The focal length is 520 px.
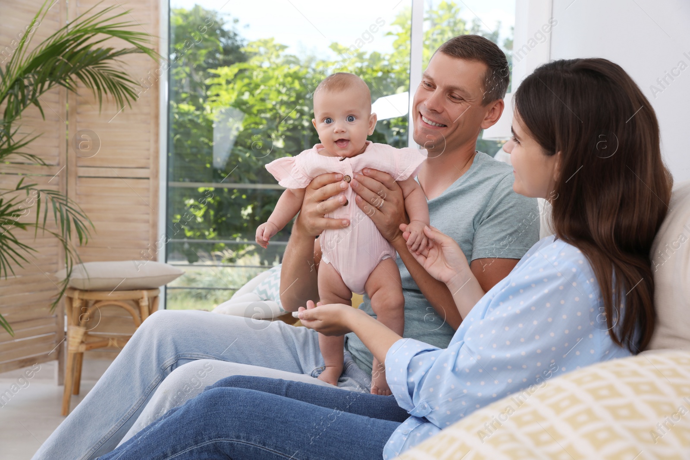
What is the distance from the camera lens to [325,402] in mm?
1021

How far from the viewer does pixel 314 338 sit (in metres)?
1.41

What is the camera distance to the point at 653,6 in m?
1.45

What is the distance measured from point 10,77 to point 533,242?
259cm

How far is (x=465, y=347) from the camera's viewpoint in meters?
0.84

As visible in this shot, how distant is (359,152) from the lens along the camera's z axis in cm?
137

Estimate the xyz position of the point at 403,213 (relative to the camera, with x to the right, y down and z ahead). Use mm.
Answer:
(151, -43, 1337)

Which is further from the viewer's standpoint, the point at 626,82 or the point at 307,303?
the point at 307,303

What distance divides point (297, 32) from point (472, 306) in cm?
279

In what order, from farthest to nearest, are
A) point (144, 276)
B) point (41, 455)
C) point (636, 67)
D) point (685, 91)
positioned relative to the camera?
point (144, 276), point (636, 67), point (685, 91), point (41, 455)

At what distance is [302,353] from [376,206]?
43 centimetres

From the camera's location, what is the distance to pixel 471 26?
331cm

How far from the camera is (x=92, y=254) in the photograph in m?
3.29

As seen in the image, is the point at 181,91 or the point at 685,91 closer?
the point at 685,91

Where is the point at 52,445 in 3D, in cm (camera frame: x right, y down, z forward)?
(-61, 45, 109)

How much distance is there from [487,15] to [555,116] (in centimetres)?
269

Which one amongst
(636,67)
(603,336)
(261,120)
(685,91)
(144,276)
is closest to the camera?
(603,336)

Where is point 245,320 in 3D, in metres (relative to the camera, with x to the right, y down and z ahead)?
(-0.26, 0.24, 1.38)

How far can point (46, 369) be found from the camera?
10.3 feet

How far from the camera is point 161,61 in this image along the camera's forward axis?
11.1 ft

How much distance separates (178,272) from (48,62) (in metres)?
1.25

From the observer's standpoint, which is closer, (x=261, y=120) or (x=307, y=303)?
(x=307, y=303)

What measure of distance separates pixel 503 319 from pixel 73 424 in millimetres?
922
